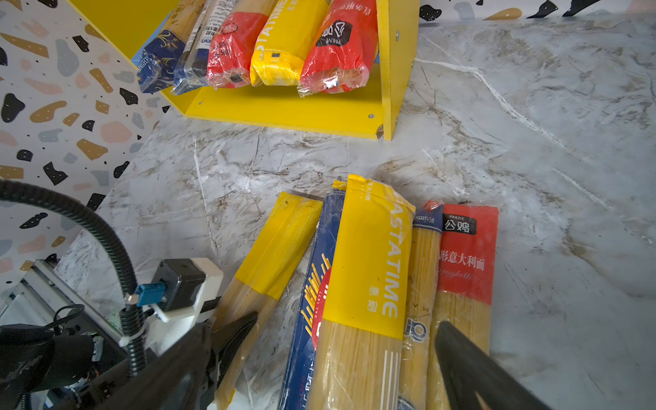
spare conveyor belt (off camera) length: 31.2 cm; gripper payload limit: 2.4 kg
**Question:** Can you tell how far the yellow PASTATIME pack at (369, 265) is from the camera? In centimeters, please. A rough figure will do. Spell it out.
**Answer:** Twenty-three centimetres.

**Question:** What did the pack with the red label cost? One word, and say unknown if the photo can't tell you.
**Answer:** Unknown

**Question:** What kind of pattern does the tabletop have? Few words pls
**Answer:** Marble-like veining

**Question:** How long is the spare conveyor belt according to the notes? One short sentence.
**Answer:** The spare conveyor belt is 31.2 cm long.

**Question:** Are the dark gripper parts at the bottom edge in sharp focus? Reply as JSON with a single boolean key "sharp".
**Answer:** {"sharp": false}

